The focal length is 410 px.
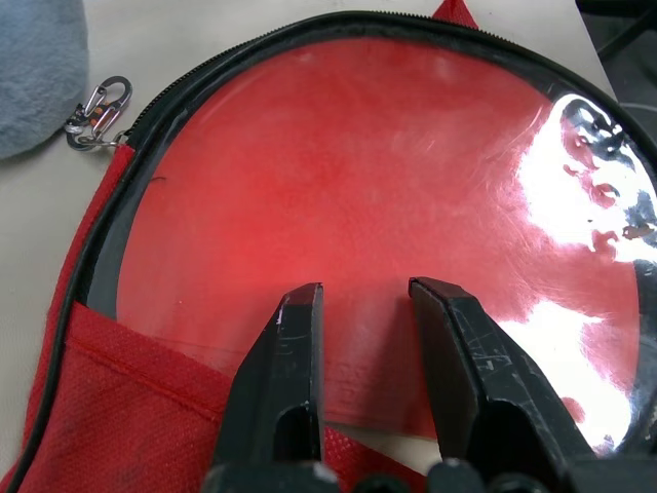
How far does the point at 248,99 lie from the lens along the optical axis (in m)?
0.136

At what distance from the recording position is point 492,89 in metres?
0.143

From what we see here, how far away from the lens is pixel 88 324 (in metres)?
0.096

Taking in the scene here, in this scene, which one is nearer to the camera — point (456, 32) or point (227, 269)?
point (227, 269)

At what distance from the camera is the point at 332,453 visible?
0.279 ft

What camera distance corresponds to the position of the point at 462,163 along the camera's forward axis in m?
0.130

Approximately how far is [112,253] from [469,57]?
0.454ft

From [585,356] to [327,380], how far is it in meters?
0.067

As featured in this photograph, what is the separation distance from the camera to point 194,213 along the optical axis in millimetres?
117

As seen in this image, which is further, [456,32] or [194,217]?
[456,32]

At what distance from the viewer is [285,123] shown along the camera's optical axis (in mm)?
133

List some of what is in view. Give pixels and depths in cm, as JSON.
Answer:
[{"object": "metal clip", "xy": [98, 108], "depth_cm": 14.1}]

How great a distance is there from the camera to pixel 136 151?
0.393 feet

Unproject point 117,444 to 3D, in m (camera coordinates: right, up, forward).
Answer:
(-0.045, -0.041, 0.085)

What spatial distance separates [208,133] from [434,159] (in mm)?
73

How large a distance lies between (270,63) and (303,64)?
1.2 cm

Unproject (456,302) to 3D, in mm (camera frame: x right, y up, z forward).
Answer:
(25, -10, 78)
